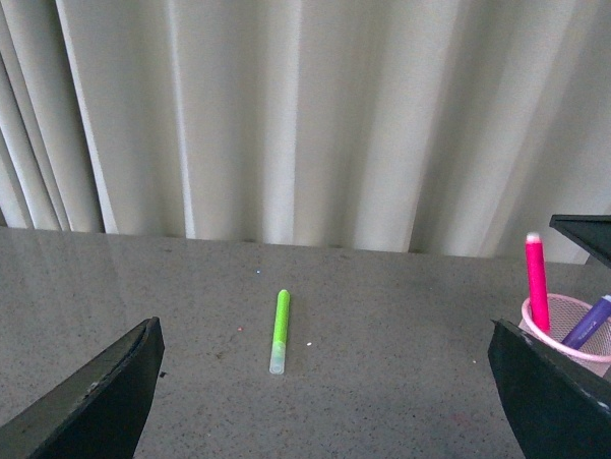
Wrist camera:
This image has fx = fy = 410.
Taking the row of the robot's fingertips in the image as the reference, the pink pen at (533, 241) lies above it.
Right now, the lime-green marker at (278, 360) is 359 mm from the gripper tips.
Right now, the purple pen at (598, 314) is 424 mm from the gripper tips.
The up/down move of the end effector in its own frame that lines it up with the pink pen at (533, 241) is 104 mm down.
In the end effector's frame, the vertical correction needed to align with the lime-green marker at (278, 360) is 259 mm down.
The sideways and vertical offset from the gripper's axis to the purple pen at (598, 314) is 301 mm right and 185 mm down.
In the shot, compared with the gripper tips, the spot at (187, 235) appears higher.
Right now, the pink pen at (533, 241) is 335 mm from the gripper tips.
